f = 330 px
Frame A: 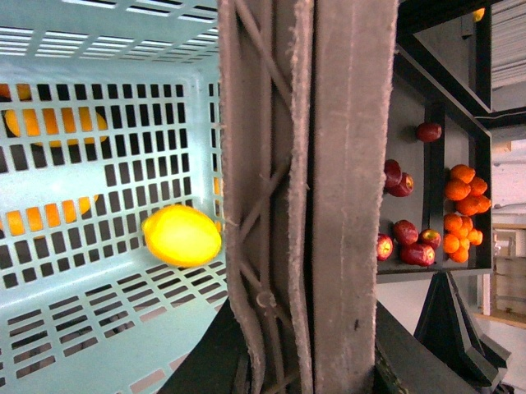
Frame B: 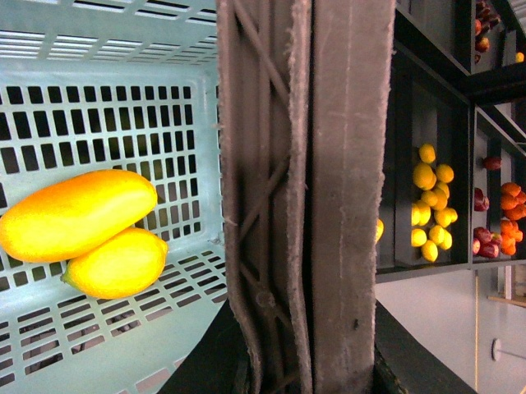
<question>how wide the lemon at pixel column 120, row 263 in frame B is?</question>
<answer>Somewhere near 5.2 centimetres.</answer>
